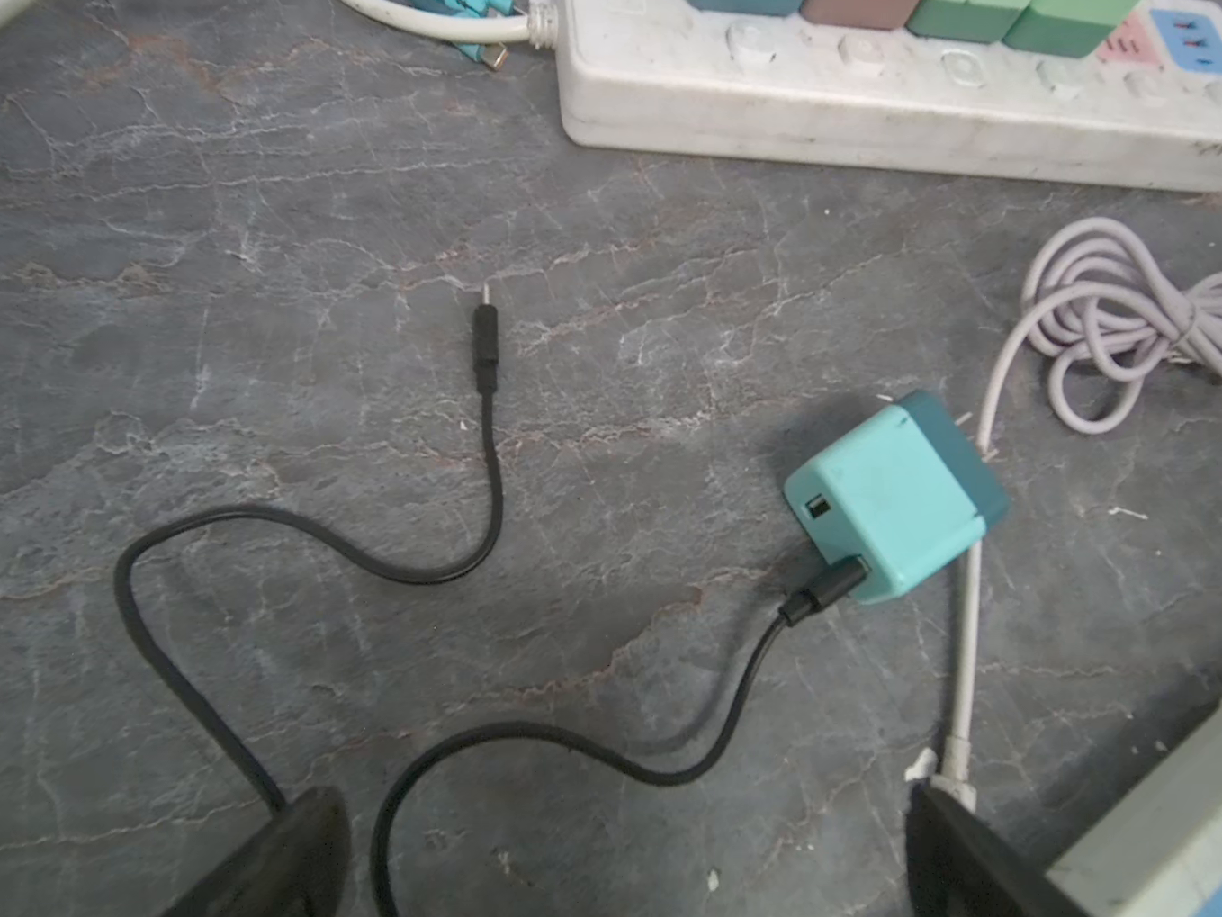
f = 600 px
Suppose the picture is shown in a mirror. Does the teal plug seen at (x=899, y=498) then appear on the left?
Yes.
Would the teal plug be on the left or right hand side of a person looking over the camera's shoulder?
Right.
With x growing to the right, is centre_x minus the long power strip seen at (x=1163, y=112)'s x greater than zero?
No.
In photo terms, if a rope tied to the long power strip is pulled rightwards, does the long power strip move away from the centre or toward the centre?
Away from the centre.
